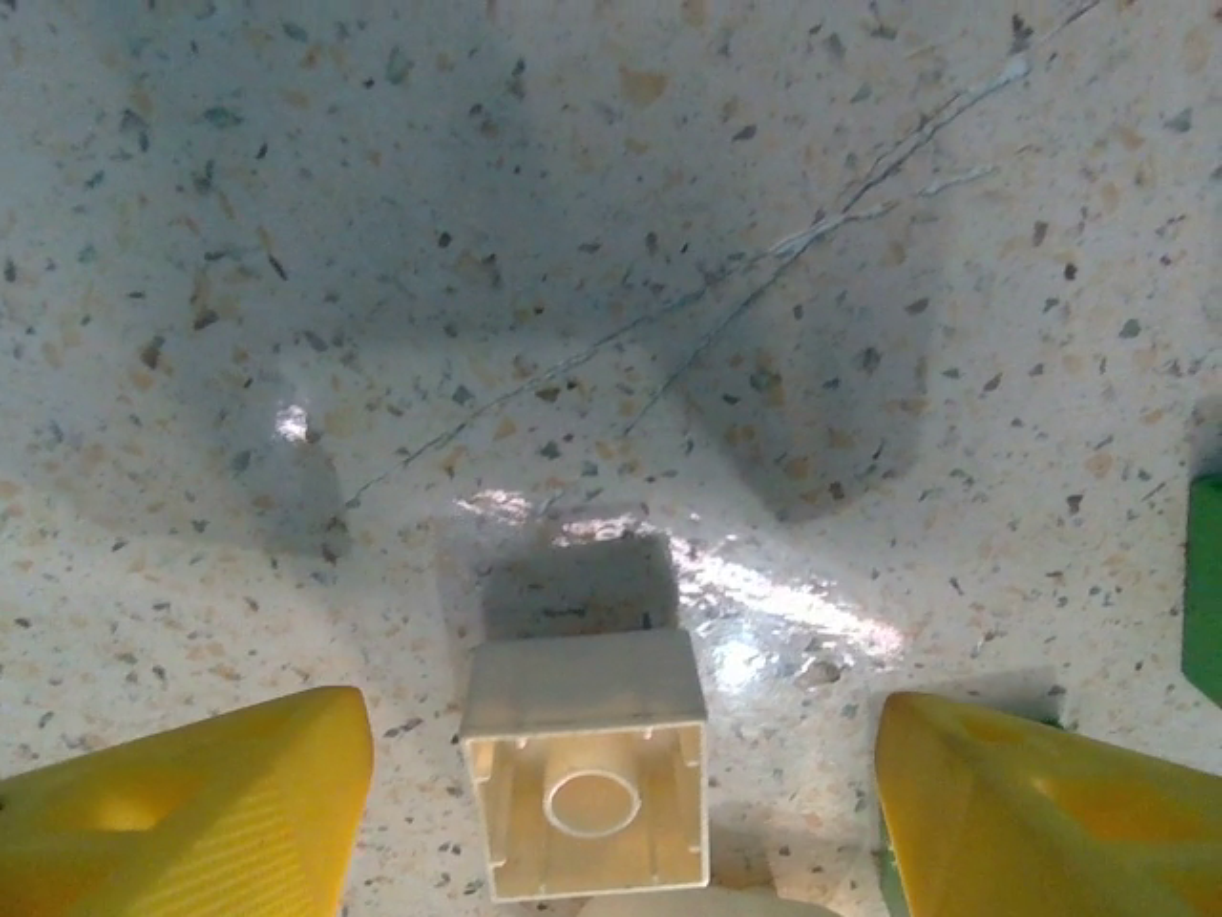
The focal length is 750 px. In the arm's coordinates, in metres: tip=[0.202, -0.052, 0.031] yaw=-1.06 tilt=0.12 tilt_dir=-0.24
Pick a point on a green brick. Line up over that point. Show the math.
Green brick: at (1203, 581)
Going straight down, the gripper lands at: (618, 709)
Offset right in the picture ≈ 0.091 m
Offset up in the picture ≈ 0.006 m
Picture right, in the arm's axes = (cos(yaw), sin(yaw)) = (cos(-1.06), sin(-1.06)) = (0.489, -0.872)
Picture up, in the arm's axes = (-sin(yaw), cos(yaw)) = (0.872, 0.489)
Move = offset right × picture right + offset up × picture up = 0.091 × (0.489, -0.872) + 0.006 × (0.872, 0.489) = (0.050, -0.076) m
Target = tip + move = (0.202, -0.052) + (0.050, -0.076) = (0.252, -0.128) m
Length of the move = √(0.050² + (-0.076)²) = 0.091 m
Already lined up (within 0.02 m)? 0.091 ≥ 0.02, so no
